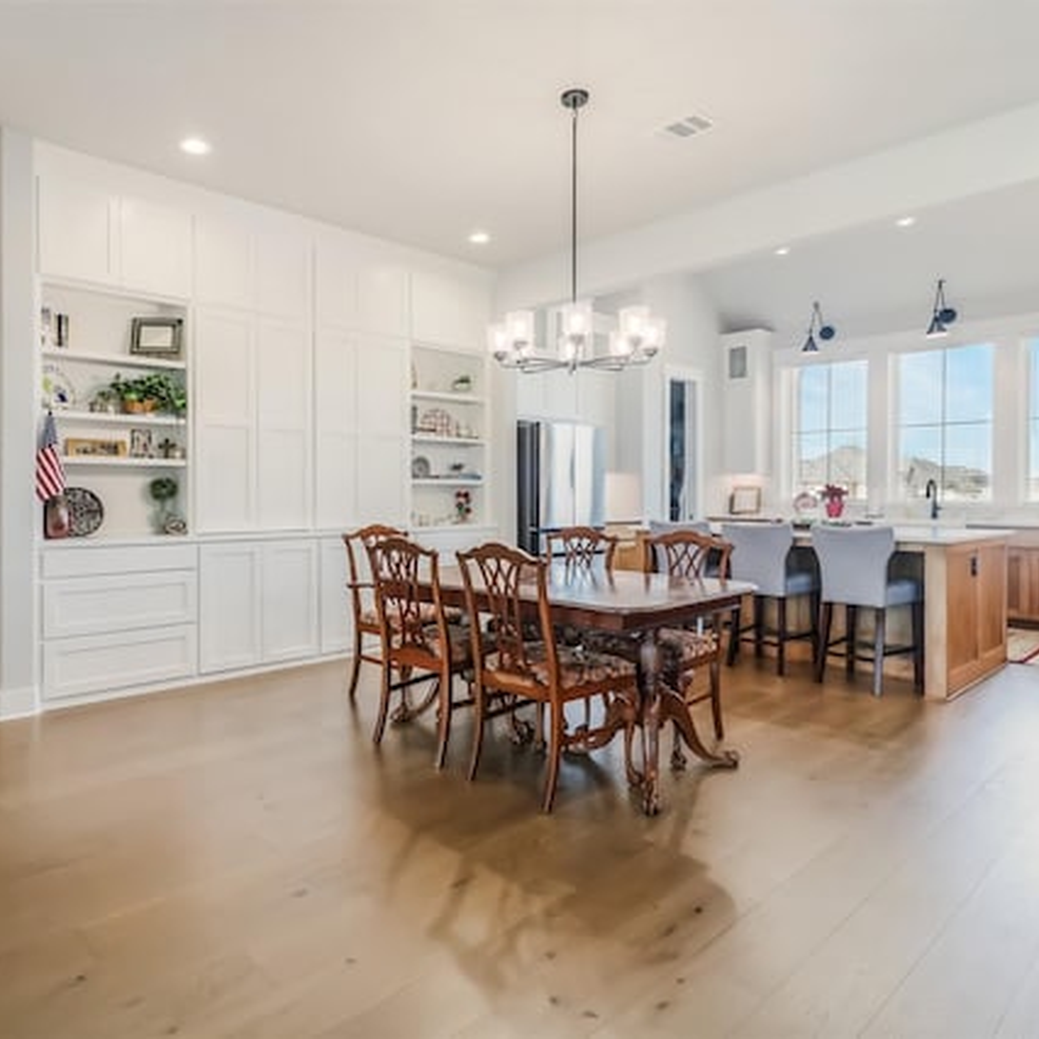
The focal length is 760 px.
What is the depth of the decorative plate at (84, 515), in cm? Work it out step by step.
Endpoints: (83, 487), (83, 537)
Actual size ≈ 28.9 cm
Size in the image = 537 − 487 = 50 px
Distance = focal length × actual size / size in the image = 760 × 28.9 / 50 = 439.3 cm
